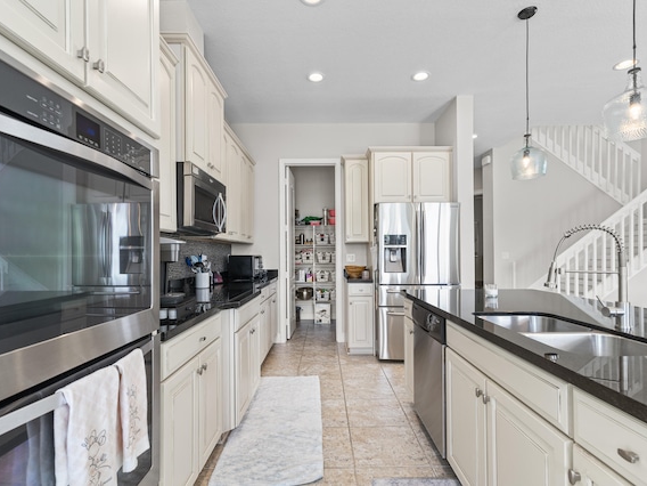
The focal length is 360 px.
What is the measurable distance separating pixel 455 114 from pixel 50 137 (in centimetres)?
409

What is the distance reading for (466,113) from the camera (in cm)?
403

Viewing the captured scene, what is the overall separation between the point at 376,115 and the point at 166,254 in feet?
11.5

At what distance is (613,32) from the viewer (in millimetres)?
2842

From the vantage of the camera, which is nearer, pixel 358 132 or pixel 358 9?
pixel 358 9

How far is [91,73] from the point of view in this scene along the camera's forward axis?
0.97 meters

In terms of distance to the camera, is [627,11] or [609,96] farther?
[609,96]

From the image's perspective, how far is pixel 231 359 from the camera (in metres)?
2.22

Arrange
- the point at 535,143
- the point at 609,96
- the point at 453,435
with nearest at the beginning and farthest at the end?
the point at 453,435
the point at 609,96
the point at 535,143

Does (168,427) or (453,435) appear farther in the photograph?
(453,435)

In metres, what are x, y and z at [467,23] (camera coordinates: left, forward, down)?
(-1.10, 2.71, -1.67)

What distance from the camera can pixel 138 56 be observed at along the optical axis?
1234mm

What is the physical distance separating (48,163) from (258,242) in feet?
13.1

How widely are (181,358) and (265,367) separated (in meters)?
2.30

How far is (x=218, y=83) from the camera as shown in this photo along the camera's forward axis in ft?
8.92

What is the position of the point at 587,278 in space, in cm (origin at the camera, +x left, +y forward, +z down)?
(-373, 504, 51)

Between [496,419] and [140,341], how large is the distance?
1.30m

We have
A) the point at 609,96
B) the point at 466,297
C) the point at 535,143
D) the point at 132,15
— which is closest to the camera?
the point at 132,15

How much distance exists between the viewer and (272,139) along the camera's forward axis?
15.7 feet

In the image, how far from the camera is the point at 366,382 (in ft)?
10.8

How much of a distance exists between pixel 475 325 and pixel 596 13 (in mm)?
2699

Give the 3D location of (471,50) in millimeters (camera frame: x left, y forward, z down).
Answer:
(-1282, 3092, -1669)

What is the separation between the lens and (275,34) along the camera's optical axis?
2829 mm
